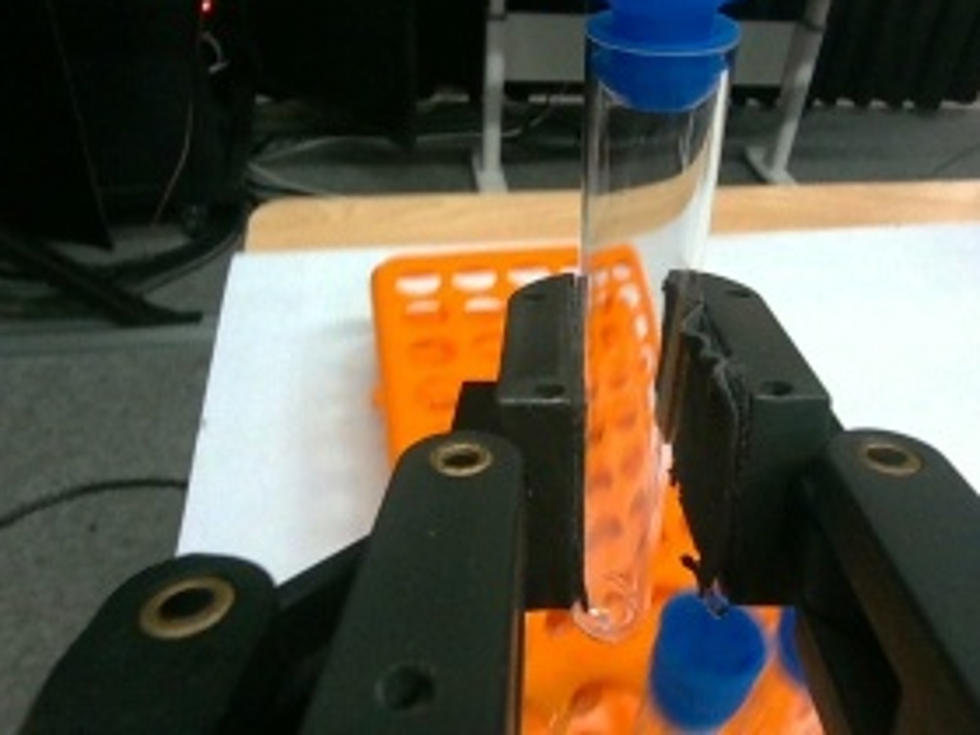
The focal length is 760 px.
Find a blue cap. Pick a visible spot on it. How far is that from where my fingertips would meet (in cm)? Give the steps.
Where the fingertips would meet: at (621, 366), depth ≈ 11.4 cm
Blue cap: at (708, 656), depth ≈ 10.8 cm
Forward = object depth − fingertip depth = 10.8 − 11.4 = -0.6 cm
Right of the fingertips ≈ 1.2 cm
Down from the fingertips ≈ 4.1 cm
Total distance = √(forward² + right² + down²) = √((-0.6)² + 1.2² + 4.1²) = 4.3 cm
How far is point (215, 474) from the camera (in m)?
0.277
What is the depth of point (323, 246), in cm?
43.6
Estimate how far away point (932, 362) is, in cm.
37.1
